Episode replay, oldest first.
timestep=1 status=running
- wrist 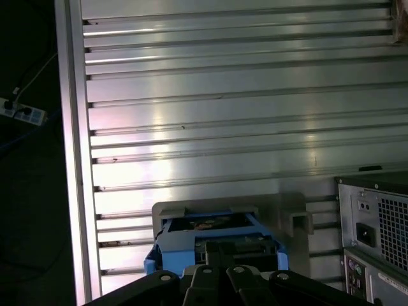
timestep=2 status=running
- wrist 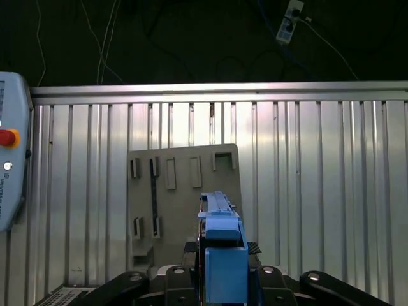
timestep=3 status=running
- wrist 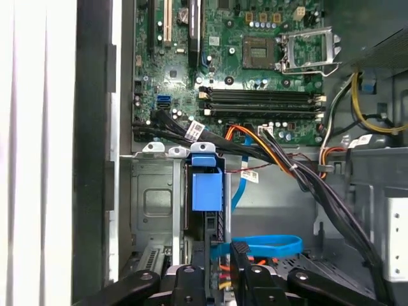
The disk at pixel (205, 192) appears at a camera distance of 178 mm.
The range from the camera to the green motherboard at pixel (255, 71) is 328 mm.
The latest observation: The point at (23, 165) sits 325 mm from the camera.
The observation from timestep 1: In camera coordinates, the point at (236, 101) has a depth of 364 mm.
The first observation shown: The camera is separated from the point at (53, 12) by 1170 mm.
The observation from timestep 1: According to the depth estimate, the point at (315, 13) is 367 mm from the camera.
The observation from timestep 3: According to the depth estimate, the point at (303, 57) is 332 mm from the camera.
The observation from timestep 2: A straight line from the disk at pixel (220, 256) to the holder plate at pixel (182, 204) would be 345 mm long.
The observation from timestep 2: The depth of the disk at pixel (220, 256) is 125 mm.
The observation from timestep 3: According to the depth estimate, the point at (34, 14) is 331 mm from the camera.
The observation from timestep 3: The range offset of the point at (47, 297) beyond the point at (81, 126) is 165 mm.
